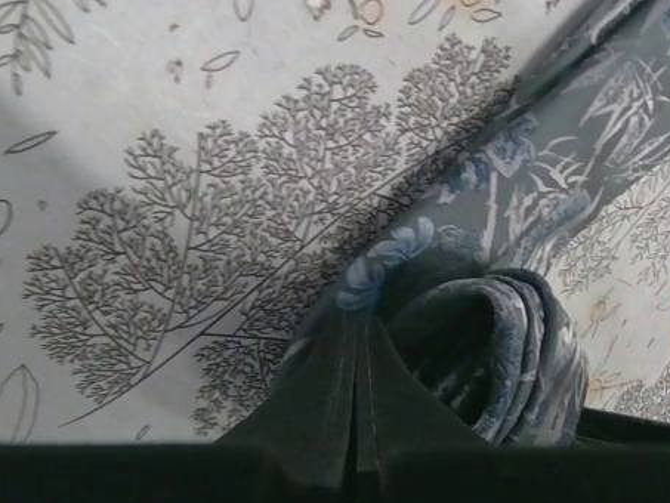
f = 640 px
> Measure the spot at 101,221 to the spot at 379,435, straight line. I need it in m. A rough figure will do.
approximately 0.07m
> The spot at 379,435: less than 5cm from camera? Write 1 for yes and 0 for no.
0
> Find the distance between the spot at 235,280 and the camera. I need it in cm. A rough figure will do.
approximately 14cm
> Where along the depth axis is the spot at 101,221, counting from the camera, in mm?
approximately 122mm
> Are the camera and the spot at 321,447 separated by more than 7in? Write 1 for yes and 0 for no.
0
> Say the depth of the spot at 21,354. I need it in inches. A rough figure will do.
approximately 5in
